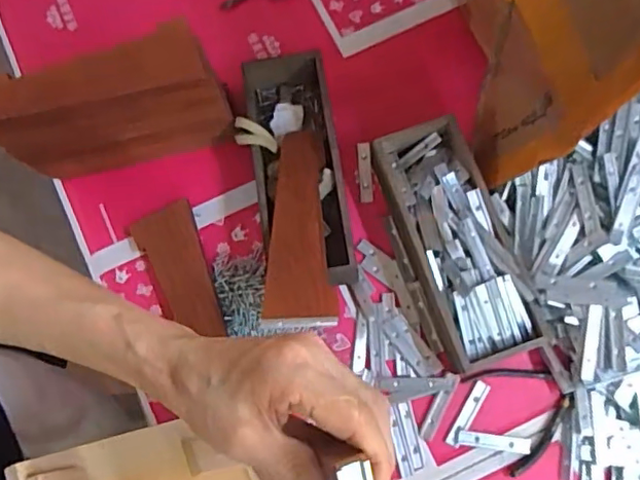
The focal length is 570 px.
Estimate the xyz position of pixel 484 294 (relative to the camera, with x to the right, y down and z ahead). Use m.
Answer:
(0.174, 0.058, 0.610)

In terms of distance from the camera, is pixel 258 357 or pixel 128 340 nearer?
pixel 258 357

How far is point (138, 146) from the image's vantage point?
2.295 feet

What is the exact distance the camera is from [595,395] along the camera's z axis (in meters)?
0.634

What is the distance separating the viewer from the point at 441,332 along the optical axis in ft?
2.112

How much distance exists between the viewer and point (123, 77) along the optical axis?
1.978 ft

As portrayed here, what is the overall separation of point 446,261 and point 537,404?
0.196m

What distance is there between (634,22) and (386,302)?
0.377 m

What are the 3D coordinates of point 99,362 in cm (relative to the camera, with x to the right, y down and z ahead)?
(-11.0, 6.1, 28.5)

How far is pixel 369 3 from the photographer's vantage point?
0.804 metres

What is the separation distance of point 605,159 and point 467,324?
229 mm

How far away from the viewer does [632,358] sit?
2.037 ft

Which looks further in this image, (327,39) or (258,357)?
(327,39)

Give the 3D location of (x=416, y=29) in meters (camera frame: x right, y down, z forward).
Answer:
(0.129, -0.283, 0.783)

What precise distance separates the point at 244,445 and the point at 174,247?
48.1 centimetres

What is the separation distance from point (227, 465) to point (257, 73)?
0.461 meters

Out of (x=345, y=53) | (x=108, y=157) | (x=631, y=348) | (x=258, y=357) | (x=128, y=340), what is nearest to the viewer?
(x=258, y=357)

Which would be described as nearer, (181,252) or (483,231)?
(483,231)

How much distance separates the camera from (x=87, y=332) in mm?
281

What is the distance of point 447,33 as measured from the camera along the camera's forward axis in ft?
2.547

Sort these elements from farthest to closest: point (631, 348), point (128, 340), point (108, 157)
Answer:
point (108, 157), point (631, 348), point (128, 340)

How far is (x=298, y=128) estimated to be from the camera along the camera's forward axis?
73.6cm

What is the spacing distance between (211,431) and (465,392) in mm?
463
